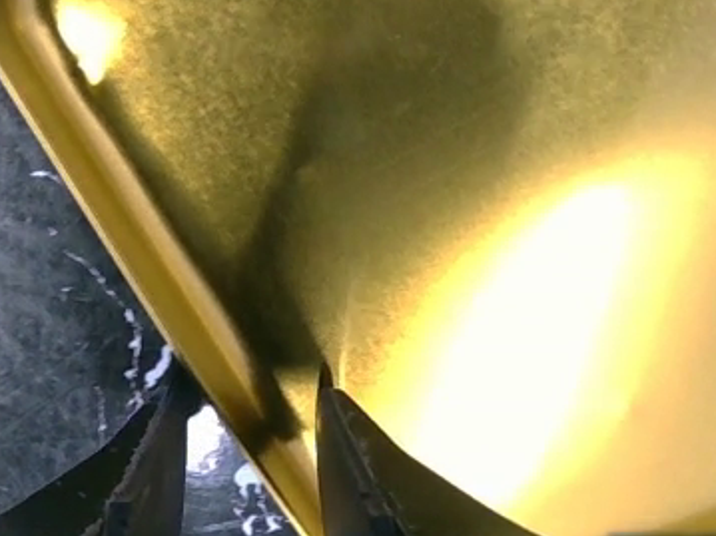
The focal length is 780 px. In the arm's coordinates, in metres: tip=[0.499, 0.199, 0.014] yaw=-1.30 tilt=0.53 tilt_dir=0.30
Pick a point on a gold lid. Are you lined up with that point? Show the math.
Gold lid: at (509, 154)
Where the gripper would land: (248, 403)
Error right in the picture ≈ 0.044 m
Error up in the picture ≈ 0.047 m
Picture right, in the arm's axes = (cos(yaw), sin(yaw)) = (cos(-1.30), sin(-1.30)) = (0.267, -0.964)
Picture up, in the arm's axes = (-sin(yaw), cos(yaw)) = (0.964, 0.267)
Move = error right · picture right + error up · picture up = 0.044 · (0.267, -0.964) + 0.047 · (0.964, 0.267) = (0.057, -0.030) m
Goal = tip + move = (0.499, 0.199) + (0.057, -0.030) = (0.556, 0.169) m
Length of the move = √(0.057² + (-0.030)²) = 0.064 m
Lined up (within 0.02 m)? 0.064 ≥ 0.02, so no
